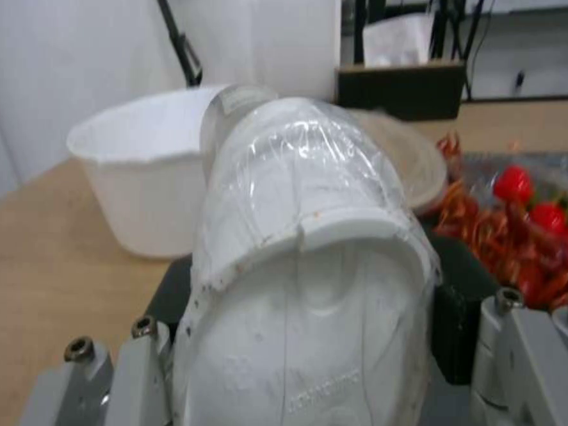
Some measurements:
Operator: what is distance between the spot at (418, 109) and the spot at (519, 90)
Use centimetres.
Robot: 262.3 centimetres
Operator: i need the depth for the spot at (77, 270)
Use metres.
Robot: 0.317 metres
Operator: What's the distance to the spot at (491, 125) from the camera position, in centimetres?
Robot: 55.3 centimetres
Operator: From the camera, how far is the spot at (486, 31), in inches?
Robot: 94.9 inches
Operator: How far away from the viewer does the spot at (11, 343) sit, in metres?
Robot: 0.247 metres
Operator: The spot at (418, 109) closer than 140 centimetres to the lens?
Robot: yes
